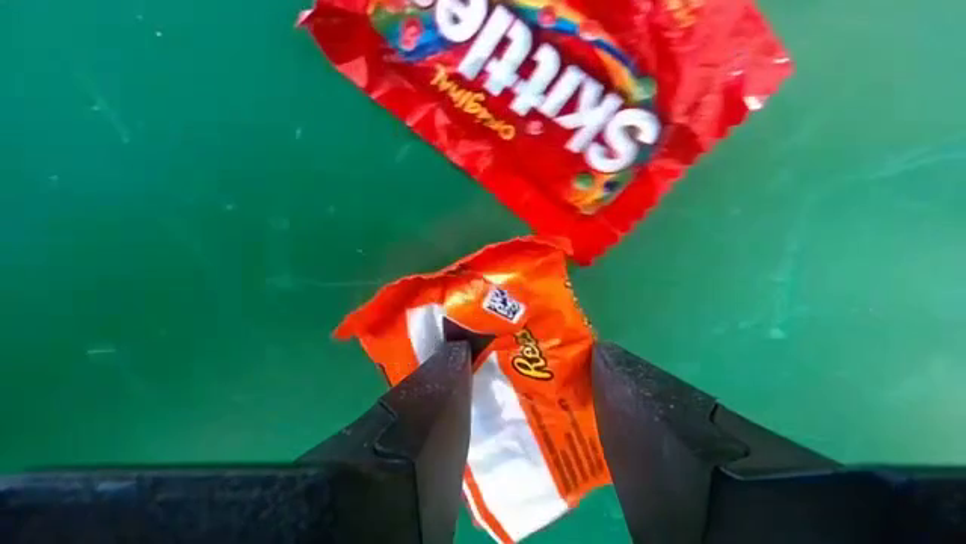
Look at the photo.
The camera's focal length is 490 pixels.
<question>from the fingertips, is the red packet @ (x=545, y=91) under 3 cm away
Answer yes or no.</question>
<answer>No.</answer>
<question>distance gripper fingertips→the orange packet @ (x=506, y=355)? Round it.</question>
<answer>Straight-line range from the fingertips to the orange packet @ (x=506, y=355): 1 cm.</answer>
